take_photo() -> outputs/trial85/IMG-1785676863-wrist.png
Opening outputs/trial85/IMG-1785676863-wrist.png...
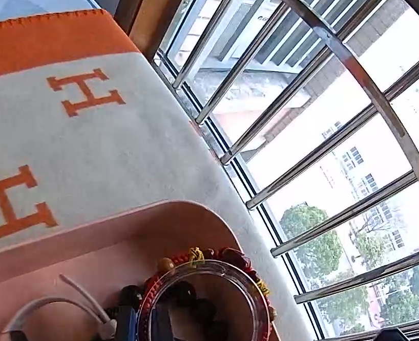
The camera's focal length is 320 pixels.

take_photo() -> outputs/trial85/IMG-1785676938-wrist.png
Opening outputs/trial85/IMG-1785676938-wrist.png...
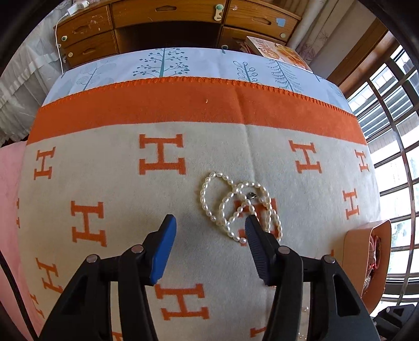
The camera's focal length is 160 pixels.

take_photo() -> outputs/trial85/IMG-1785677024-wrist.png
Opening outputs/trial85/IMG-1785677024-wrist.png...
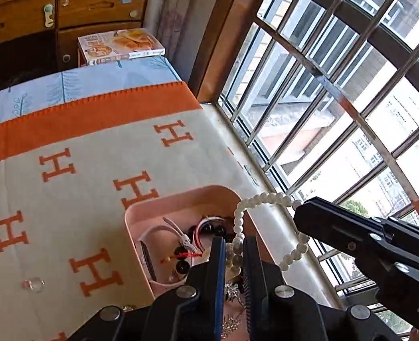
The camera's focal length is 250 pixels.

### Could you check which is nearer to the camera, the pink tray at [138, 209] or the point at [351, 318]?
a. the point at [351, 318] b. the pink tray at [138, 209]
a

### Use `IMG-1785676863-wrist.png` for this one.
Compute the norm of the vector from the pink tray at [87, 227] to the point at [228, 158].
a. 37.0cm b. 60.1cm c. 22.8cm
b

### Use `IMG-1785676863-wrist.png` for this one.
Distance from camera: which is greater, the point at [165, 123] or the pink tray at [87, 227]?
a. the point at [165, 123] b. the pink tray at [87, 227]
a

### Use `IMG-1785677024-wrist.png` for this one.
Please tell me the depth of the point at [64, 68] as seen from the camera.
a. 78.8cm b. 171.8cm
a

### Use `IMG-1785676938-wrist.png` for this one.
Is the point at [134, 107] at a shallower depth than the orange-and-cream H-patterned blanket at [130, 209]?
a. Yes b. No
b

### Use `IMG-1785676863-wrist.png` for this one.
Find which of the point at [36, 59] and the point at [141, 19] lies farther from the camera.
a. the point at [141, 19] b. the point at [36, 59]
a

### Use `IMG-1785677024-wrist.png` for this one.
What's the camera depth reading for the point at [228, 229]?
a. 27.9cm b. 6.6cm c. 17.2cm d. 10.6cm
a

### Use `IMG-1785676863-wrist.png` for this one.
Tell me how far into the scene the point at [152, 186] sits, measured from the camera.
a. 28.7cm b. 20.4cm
b

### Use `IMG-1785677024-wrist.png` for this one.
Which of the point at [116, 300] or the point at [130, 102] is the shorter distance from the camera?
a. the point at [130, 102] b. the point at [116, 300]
b

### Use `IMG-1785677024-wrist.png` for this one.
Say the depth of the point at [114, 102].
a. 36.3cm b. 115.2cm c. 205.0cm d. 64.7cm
a

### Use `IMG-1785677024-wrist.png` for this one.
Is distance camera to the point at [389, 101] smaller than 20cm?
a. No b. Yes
a

